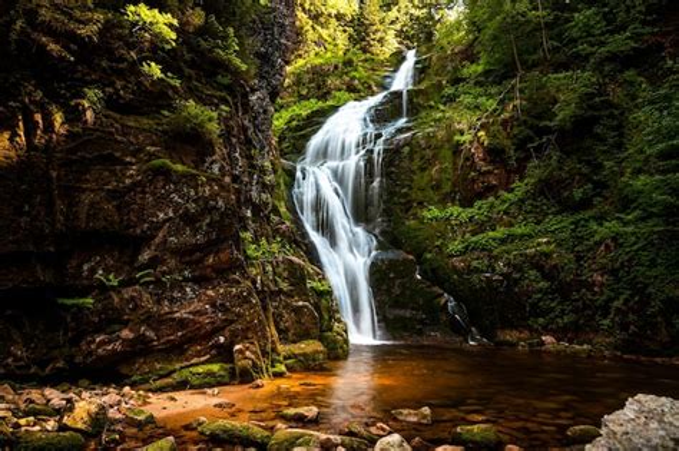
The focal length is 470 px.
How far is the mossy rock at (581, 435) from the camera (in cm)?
476.6
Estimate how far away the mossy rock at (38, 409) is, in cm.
452.7
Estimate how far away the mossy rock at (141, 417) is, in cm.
478.5
